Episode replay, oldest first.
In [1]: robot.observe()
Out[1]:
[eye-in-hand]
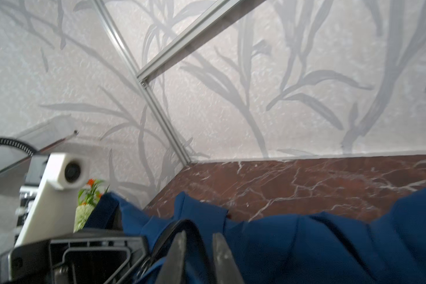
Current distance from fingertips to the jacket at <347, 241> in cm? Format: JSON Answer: {"result_cm": 19}
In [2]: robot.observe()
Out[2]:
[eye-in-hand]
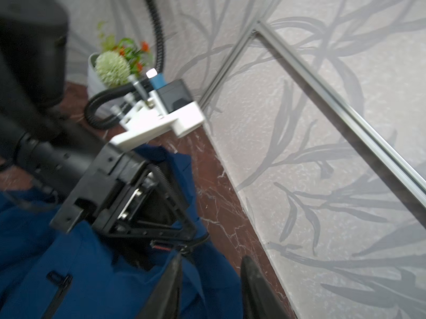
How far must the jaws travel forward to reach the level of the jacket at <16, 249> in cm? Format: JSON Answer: {"result_cm": 10}
